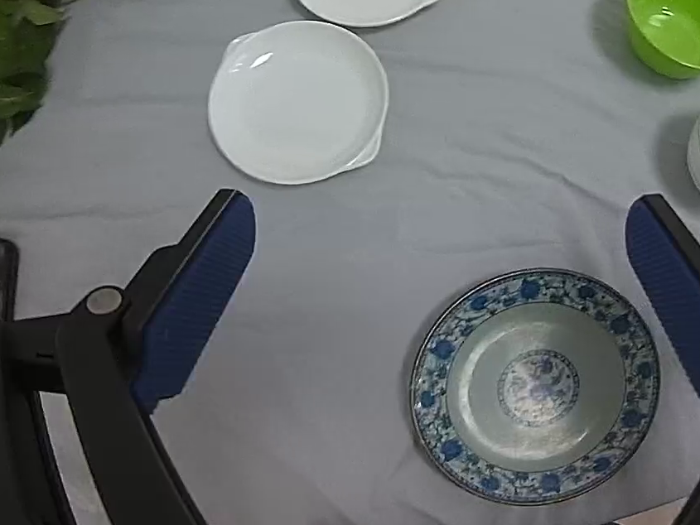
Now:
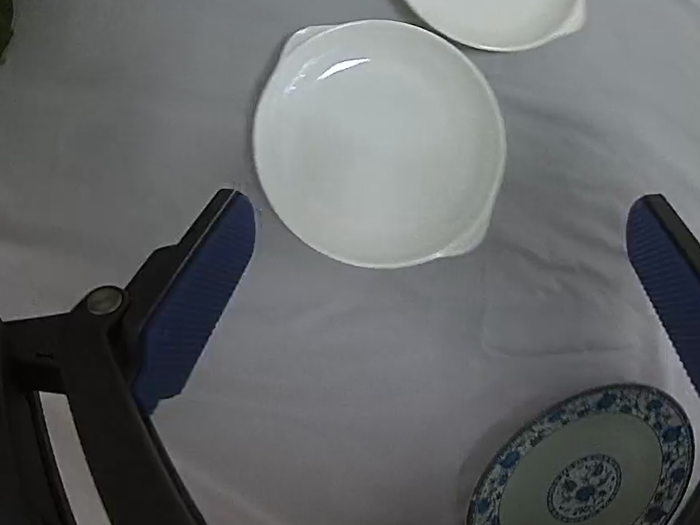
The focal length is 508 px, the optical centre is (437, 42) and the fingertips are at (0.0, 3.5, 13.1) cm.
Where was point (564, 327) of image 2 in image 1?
[475, 226]
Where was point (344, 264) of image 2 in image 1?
[277, 184]
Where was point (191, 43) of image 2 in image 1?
[167, 66]
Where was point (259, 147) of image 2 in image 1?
[213, 119]
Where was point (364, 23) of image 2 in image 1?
[277, 26]
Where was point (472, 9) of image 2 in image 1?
[358, 3]
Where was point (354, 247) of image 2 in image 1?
[284, 172]
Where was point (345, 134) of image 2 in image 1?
[272, 99]
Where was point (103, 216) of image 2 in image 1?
[115, 189]
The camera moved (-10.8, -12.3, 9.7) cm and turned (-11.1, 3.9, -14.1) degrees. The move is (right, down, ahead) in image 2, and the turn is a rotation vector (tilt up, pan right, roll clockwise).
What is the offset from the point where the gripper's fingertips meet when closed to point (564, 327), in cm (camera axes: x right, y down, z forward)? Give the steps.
In image 1: (475, 226)
Lens distortion: too large to triangulate
Depth by eye ≈ 29.0 cm
Right of the camera ≈ 8.4 cm
Down from the camera ≈ 18.8 cm
From the fingertips = (right, down, depth) − fingertips = (8.4, 18.8, 29.0) − (0.0, 3.5, 13.1) = (8.4, 15.3, 15.9) cm
Between the fingers? no
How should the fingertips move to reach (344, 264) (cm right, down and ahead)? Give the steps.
In image 1: (277, 184)
Lens distortion: large, but it has little effect on this depth
With the camera's turn undone = (277, 184) rotated by (11.1, -3.9, 14.1) degrees = (225, 38)
Disparity in y = 38 − 264 = -226 px
Pixels from centre = 38 − 42 = -4 px
Depth = (focal length × move down − pixels from centre × move ahead) ÷ disparity = (508 × (-12.3) − (-4) × 9.7) ÷ (-226) = (-6248.4 − (-38.8)) ÷ (-226) = -6209.6 ÷ (-226) = 27.5 cm
Right of the camera ≈ -5.5 cm
Down from the camera ≈ 13.1 cm
From the fingertips = (right, down, depth) − fingertips = (-5.5, 13.1, 27.5) − (0.0, 3.5, 13.1) = (-5.5, 9.6, 14.4) cm
Between the fingers? no
